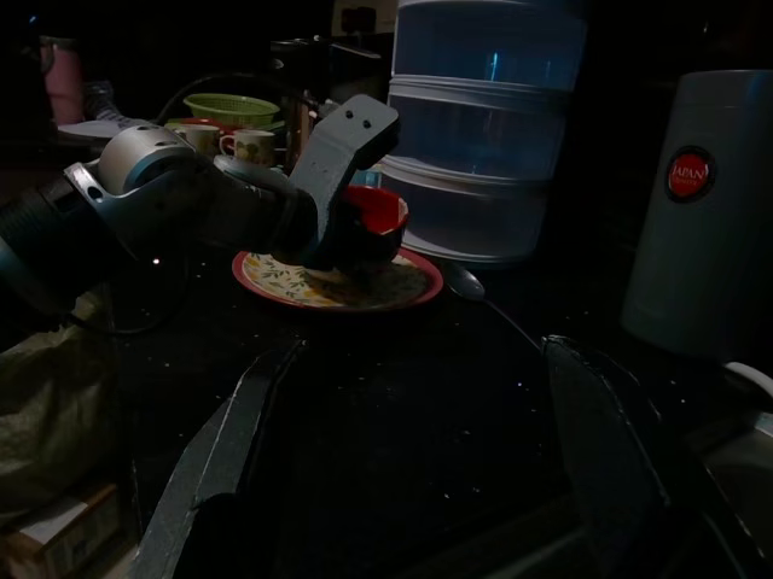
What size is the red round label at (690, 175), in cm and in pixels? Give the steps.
True span ≈ 3.7 cm
Opposite edges: (690, 152), (690, 197)
Span in the image = 197 - 152 = 45 px
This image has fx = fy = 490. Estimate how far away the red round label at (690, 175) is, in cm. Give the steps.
Distance = focal length · true span / span in the image = 490 · 3.7 / 45 = 40.3 cm
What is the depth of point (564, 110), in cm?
57.1
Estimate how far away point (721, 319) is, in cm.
41.8
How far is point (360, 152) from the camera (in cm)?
35.1
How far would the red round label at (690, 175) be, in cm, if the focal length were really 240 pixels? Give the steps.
Distance = focal length · true span / span in the image = 240 · 3.7 / 45 = 19.7 cm
